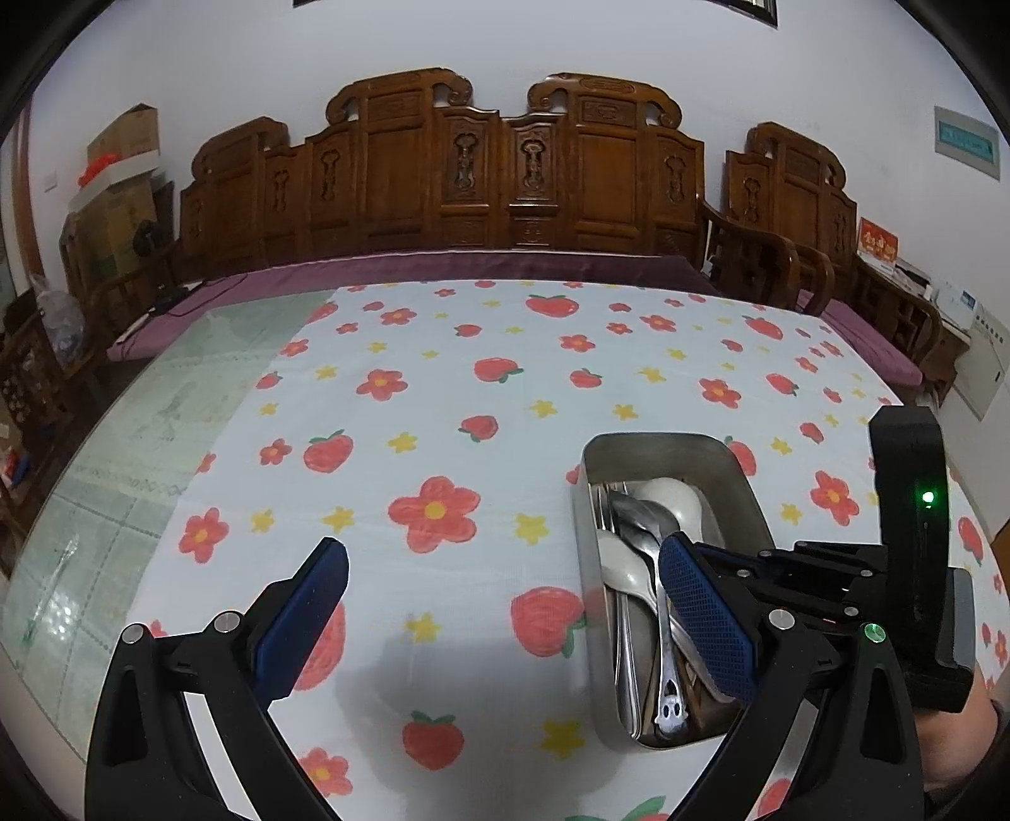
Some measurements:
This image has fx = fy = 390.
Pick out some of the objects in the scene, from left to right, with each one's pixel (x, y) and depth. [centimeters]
1. floral tablecloth: [439, 431]; 35.2 cm
2. metal spoon: [623, 571]; 22.4 cm
3. metal fork: [629, 700]; 17.8 cm
4. metal spoon: [637, 527]; 24.5 cm
5. metal spoon: [667, 522]; 24.7 cm
6. purple seat cushion: [670, 272]; 103.1 cm
7. white spoon: [681, 500]; 26.3 cm
8. rectangular metal tray: [733, 520]; 24.8 cm

